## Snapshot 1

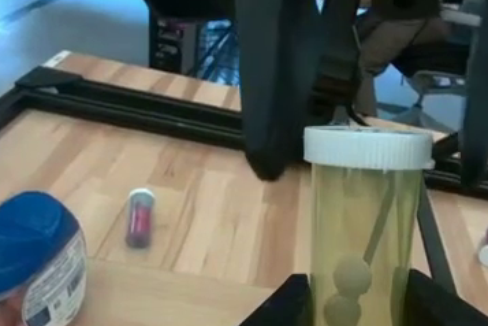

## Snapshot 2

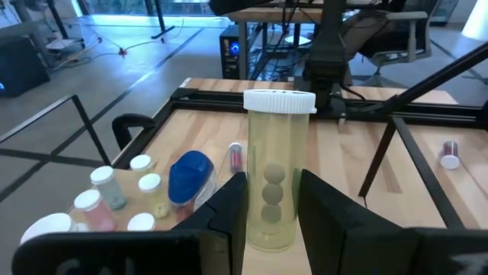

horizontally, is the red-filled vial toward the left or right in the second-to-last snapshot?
left

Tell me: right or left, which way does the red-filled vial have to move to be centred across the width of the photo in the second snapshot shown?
left

